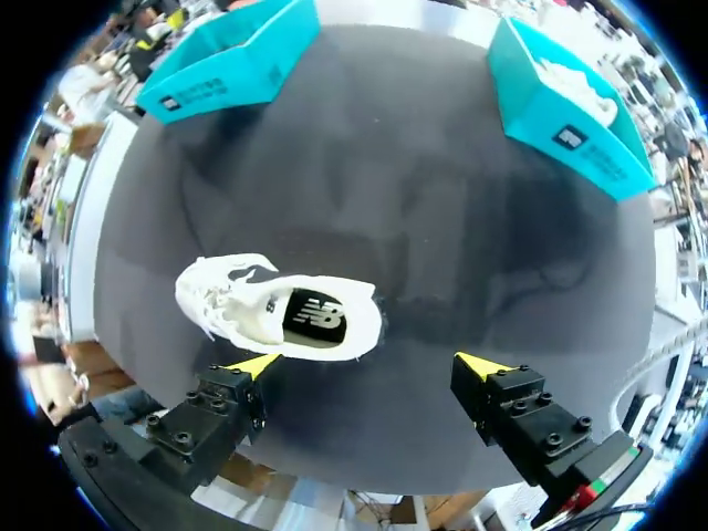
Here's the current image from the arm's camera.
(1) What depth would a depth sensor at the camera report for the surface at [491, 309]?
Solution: 0.284 meters.
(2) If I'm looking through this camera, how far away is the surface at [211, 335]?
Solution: 0.291 meters.
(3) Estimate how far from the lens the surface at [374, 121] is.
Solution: 0.303 meters.
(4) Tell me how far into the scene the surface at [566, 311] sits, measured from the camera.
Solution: 0.278 meters.
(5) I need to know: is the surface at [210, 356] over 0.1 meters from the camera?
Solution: Yes.
